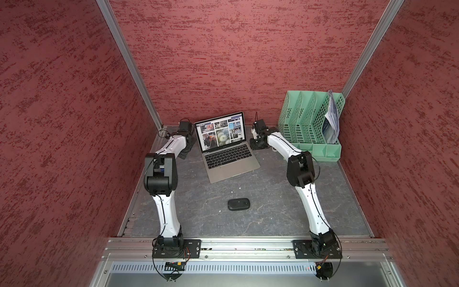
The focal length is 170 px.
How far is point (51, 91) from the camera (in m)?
0.53
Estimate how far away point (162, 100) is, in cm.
110.2
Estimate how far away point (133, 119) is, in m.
0.95
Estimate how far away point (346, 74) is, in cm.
96.8
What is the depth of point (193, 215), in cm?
84.6
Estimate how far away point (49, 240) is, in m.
0.53
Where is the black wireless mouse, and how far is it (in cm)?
(236, 203), 86.8 cm
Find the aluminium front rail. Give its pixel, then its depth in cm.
(232, 250), 77.4 cm
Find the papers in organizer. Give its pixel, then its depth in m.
(331, 126), 0.962 m
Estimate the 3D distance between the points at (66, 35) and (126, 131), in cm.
43.2
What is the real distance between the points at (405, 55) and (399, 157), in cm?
40.7
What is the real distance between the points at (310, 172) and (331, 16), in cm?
68.3
